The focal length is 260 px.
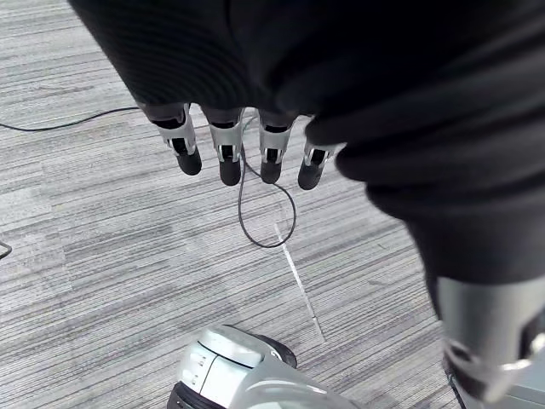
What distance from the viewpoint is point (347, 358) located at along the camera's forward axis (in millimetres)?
635

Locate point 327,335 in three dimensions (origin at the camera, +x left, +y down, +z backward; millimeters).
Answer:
(-120, 302, -640)

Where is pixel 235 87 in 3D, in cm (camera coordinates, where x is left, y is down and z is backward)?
(1.3, -3.8, -7.8)

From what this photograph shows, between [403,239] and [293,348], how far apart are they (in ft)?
1.469

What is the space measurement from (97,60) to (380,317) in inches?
41.08

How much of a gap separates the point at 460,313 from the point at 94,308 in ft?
2.195

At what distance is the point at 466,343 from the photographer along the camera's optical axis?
6.8cm

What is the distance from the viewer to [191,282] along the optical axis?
0.602 metres

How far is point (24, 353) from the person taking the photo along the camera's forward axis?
0.491m

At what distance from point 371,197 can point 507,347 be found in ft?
0.161

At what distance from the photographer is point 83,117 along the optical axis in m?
0.655

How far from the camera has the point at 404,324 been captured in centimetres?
69.7

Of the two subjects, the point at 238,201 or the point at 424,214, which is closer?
the point at 424,214

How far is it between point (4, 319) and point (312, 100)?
741 millimetres

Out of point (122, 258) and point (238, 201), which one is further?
point (238, 201)

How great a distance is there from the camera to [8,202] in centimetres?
56.3

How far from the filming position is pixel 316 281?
67.4cm

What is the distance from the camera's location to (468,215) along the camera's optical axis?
5.0 cm

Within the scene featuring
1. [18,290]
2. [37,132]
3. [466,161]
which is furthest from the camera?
[37,132]

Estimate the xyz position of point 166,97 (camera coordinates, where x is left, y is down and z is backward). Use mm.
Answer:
(38, -39, -88)

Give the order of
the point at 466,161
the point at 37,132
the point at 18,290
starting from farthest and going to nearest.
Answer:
1. the point at 37,132
2. the point at 18,290
3. the point at 466,161

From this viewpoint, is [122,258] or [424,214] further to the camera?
[122,258]

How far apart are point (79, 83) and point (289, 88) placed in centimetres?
86.9
